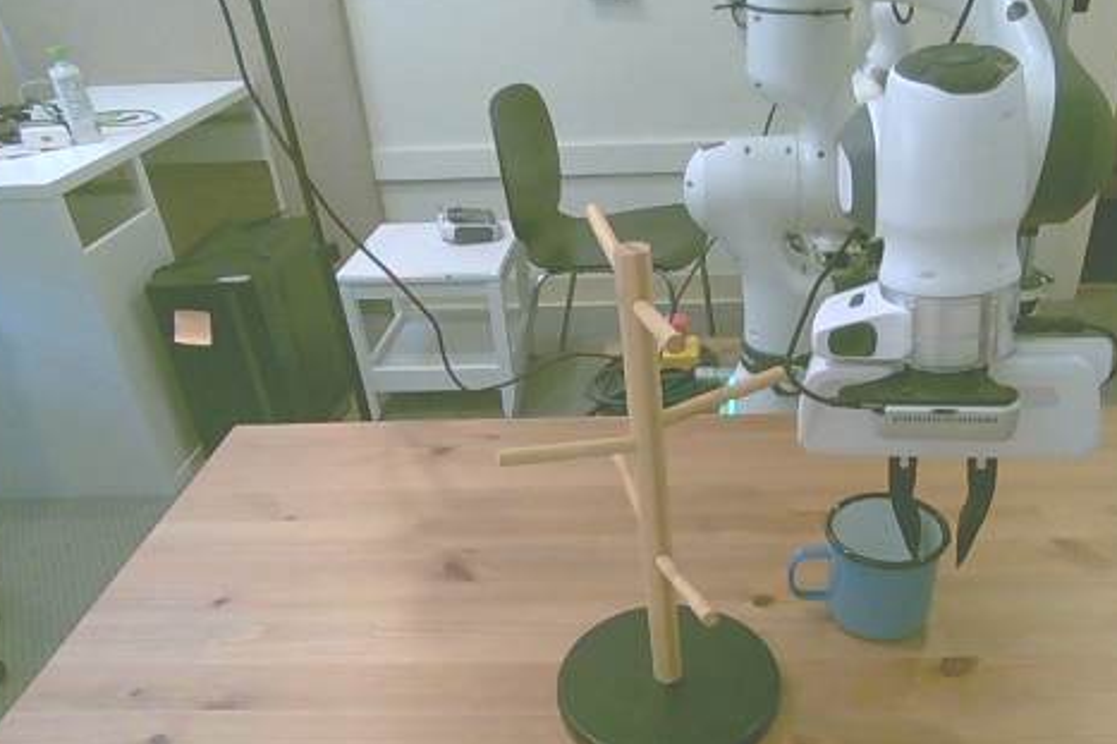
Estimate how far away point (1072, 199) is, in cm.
61.1
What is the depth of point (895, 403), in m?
0.629
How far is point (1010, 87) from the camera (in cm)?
51.0
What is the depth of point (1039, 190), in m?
0.607
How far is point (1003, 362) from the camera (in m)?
0.596
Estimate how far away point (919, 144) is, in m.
0.523
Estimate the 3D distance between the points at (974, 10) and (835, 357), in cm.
29.5
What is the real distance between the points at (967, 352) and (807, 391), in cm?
10.9
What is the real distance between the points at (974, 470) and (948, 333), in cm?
12.2
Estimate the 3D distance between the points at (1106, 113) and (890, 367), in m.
0.210
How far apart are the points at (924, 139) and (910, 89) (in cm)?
3.0
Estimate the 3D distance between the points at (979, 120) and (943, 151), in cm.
2.4
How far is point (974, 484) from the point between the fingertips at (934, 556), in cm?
7.6
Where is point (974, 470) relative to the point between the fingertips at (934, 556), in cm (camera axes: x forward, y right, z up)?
-5.7, 1.1, 6.4
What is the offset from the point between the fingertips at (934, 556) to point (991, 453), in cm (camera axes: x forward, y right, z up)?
-7.4, 1.7, 7.5
